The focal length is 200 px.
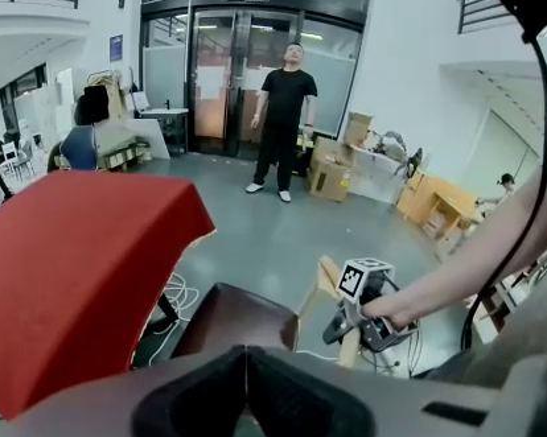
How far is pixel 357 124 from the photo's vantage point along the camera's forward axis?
2414mm

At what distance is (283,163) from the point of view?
2263 mm

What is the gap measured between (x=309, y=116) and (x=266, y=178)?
1.067 meters

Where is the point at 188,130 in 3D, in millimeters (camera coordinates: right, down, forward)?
(-1446, -1601, 3224)

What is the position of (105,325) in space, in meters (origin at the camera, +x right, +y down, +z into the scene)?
(-0.281, 0.173, 0.232)

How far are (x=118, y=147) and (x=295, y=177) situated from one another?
255.7cm

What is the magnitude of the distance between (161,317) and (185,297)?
19.7 centimetres

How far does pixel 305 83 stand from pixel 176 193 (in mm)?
1894

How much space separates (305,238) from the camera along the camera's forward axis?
5.966 ft

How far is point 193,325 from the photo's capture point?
540 mm

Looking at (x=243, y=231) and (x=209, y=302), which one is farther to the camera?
(x=243, y=231)

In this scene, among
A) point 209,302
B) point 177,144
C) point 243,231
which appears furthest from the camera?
point 177,144

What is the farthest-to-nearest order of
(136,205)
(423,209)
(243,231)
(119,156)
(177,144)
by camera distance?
1. (177,144)
2. (423,209)
3. (119,156)
4. (243,231)
5. (136,205)

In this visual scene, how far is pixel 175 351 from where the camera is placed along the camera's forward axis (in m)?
0.462

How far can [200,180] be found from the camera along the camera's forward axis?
97.61 inches

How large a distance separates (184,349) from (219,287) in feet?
0.849

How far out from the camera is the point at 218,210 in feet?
6.355

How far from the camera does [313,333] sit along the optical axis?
102.6 cm

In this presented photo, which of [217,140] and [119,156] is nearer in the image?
[119,156]

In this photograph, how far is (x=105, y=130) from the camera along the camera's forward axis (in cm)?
249.8

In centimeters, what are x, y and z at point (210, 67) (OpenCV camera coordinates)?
(-92.3, -246.9, 279.1)

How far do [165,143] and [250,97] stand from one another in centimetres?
158.7

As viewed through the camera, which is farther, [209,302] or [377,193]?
[377,193]
